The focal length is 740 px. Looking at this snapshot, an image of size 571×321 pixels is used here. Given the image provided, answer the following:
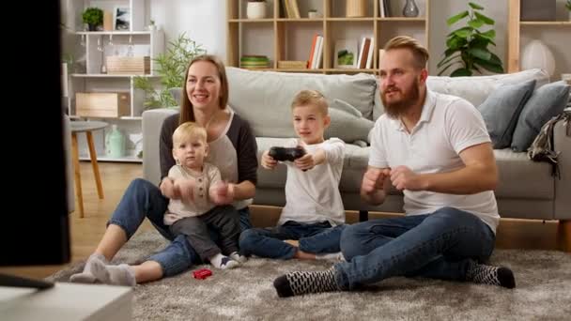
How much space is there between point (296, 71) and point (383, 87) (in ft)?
11.9

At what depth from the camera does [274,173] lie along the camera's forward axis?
340 centimetres

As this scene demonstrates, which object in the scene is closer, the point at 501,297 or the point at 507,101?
the point at 501,297

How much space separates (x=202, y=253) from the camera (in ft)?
9.00

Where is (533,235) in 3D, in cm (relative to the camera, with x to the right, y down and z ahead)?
(116, 35, 348)

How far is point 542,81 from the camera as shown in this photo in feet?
12.1

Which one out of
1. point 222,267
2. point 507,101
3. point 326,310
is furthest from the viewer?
point 507,101

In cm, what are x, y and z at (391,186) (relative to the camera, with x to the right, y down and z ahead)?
(43, 11, 303)

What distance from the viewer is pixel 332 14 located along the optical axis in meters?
6.27

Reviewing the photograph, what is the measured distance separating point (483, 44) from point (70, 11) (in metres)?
3.53

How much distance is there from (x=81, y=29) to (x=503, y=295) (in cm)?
524

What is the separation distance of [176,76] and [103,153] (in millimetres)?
1170

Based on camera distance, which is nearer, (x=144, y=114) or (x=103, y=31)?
(x=144, y=114)

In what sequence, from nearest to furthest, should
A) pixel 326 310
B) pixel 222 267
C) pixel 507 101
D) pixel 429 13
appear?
pixel 326 310
pixel 222 267
pixel 507 101
pixel 429 13

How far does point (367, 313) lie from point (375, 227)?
1.41 ft

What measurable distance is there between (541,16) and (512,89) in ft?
8.06

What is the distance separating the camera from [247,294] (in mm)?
2393

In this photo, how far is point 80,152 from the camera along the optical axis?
678 cm

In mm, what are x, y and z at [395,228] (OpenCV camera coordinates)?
(381, 235, 2566)

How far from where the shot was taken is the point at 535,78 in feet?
12.1

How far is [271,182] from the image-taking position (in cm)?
341

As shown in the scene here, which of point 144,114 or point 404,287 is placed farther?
point 144,114

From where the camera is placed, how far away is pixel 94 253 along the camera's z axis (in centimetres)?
262
